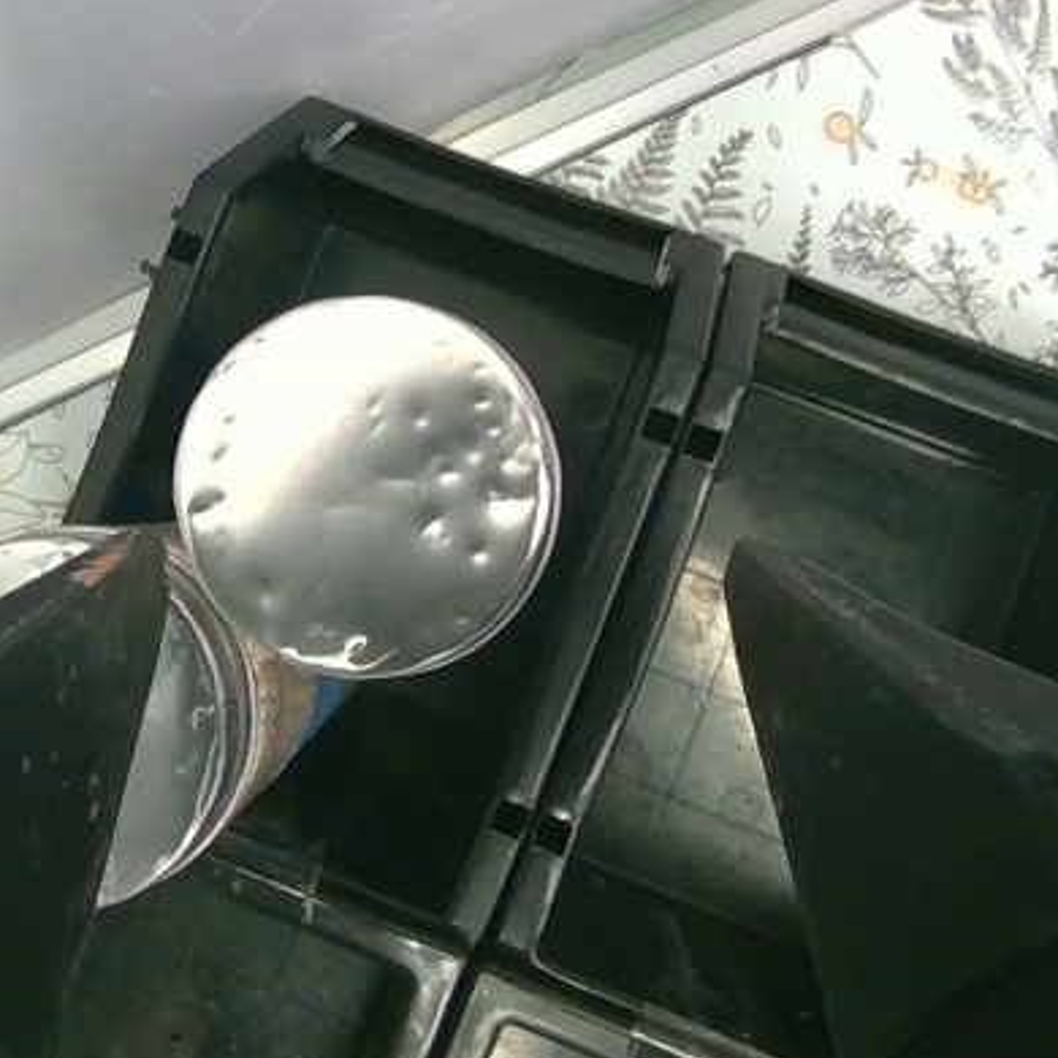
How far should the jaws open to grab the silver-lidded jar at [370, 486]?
~57 mm.

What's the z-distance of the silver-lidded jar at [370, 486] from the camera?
~156 mm.

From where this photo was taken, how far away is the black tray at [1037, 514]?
~291 mm.

